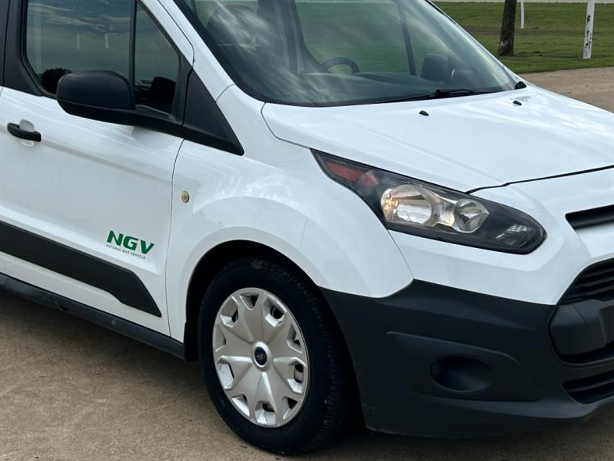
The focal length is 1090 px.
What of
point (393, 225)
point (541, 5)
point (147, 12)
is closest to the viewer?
point (393, 225)

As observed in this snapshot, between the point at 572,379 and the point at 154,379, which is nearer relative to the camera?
the point at 572,379

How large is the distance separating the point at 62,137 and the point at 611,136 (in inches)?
85.5

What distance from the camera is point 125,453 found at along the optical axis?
391 cm

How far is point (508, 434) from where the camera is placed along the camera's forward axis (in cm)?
359

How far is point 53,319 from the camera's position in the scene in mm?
5454

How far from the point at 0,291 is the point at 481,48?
288cm

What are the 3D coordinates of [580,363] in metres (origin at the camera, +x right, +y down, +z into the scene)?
(0.86, 0.42, 3.52)

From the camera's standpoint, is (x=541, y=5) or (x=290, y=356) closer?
(x=290, y=356)

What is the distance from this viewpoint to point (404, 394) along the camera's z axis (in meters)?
3.56

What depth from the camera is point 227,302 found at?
3.90 metres

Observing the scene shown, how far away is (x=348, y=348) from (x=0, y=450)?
1341 mm

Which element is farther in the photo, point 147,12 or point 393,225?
point 147,12

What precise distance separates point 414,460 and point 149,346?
1.48 m

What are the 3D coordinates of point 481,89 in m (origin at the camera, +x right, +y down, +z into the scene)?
(0.73, -0.59, 4.59)

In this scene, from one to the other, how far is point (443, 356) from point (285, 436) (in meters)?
0.69

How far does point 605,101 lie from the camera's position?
14.4 meters

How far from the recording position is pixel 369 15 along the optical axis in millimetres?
4775

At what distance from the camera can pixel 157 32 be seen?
4143 millimetres

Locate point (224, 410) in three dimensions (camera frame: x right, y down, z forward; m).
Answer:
(-0.30, 0.66, 4.04)

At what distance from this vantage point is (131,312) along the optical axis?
435 centimetres

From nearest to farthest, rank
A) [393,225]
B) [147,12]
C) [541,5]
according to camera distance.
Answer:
[393,225] → [147,12] → [541,5]

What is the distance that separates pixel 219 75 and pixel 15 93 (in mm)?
1222
